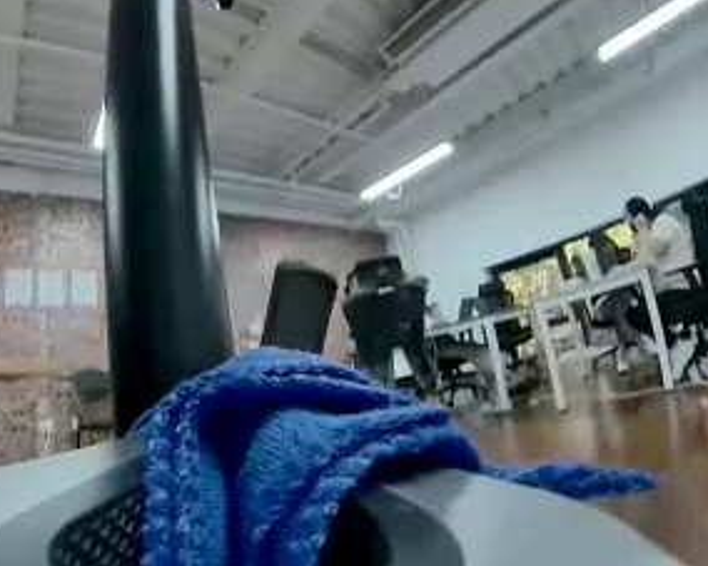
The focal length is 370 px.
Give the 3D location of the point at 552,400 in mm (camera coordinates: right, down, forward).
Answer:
(1525, 885, 2861)

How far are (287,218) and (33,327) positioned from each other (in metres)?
3.063

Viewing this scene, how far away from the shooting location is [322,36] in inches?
102.77

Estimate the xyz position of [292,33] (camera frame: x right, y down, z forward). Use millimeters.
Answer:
(-325, -1655, 2182)

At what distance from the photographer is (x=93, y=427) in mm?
2321

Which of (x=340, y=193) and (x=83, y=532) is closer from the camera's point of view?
(x=83, y=532)

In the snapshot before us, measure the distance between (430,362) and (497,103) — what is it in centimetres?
340.3

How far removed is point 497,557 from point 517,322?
15.581ft

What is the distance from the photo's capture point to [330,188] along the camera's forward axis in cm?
479.3

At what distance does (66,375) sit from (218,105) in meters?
2.526

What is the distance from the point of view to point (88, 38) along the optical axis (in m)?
1.836

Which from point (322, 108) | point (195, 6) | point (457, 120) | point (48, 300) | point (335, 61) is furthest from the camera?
point (457, 120)

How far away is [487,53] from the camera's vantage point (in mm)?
2931

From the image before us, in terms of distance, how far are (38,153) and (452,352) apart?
4100mm

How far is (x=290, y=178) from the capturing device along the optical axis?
13.789 feet

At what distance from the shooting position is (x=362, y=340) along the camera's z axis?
7.541 ft

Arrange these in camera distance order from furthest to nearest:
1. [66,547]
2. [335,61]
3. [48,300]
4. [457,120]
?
1. [457,120]
2. [335,61]
3. [48,300]
4. [66,547]

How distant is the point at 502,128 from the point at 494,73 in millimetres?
862

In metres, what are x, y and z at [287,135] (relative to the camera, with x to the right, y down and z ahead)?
(-0.641, -1.539, 3.720)

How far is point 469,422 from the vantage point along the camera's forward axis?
282.4 cm

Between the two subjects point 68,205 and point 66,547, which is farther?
point 68,205

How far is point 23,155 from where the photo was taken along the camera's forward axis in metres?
2.159

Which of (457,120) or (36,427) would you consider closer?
(36,427)
